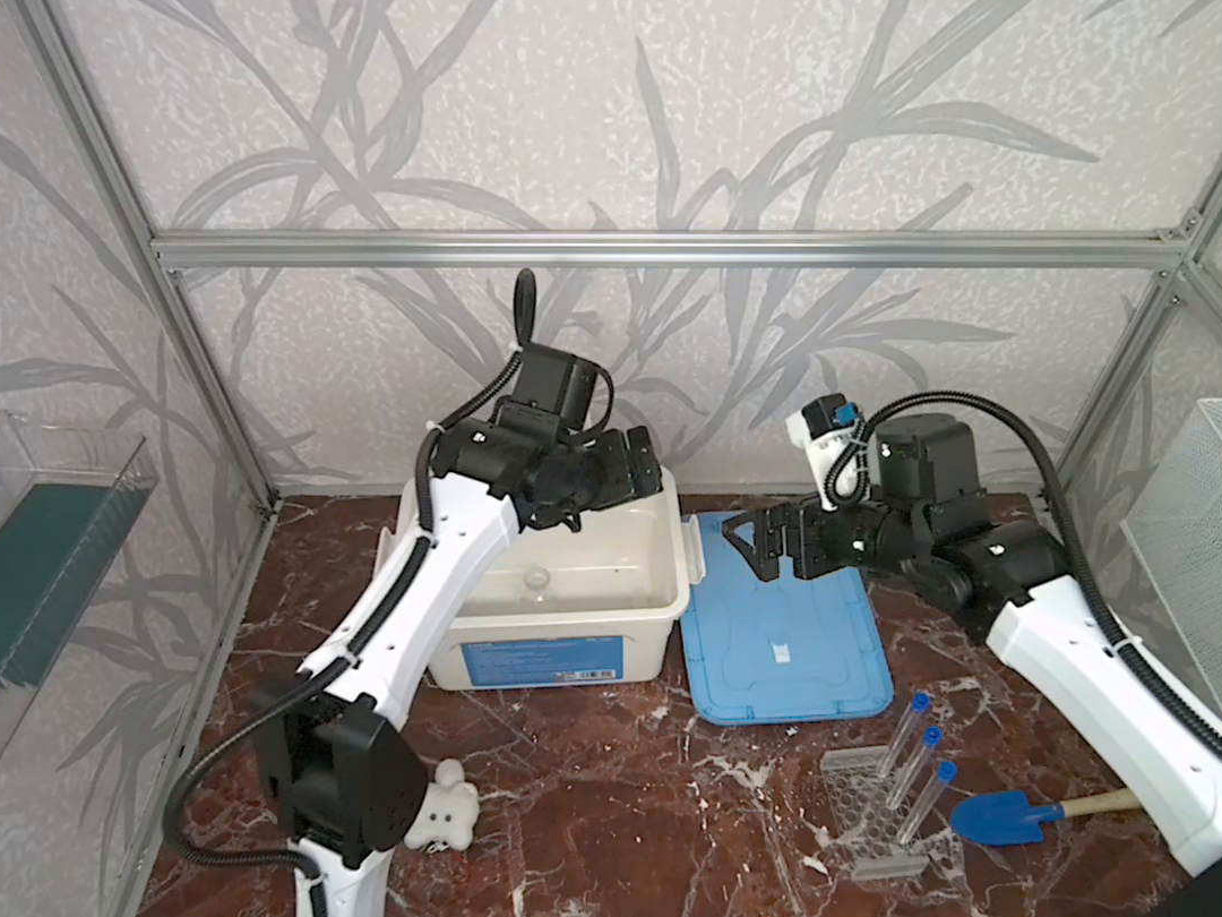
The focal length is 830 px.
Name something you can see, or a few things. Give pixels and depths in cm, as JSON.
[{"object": "clear test tube rack", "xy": [862, 824], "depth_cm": 91.2}]
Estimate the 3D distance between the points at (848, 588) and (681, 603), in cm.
33.2
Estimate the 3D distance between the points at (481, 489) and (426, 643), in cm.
11.5
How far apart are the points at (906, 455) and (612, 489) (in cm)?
27.2
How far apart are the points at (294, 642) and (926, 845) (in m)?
0.80
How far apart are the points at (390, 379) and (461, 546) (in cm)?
64.2
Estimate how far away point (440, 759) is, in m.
0.96
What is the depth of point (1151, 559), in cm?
88.7
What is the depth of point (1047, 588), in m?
0.54
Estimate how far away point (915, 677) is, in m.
1.04
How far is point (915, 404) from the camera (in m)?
0.68
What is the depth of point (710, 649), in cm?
105.4
